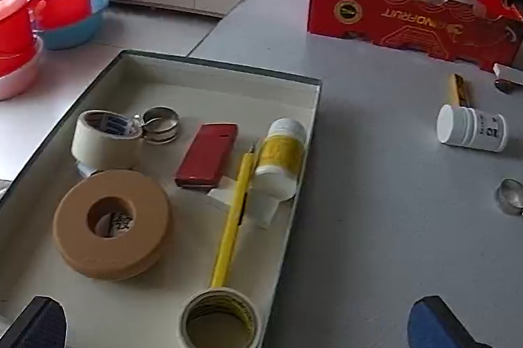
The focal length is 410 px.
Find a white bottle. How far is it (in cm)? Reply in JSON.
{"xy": [277, 172], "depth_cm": 28.8}
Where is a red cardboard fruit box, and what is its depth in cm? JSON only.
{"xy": [344, 10], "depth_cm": 45.7}
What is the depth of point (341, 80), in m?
0.428
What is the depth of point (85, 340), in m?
0.236
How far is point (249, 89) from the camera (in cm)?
38.8
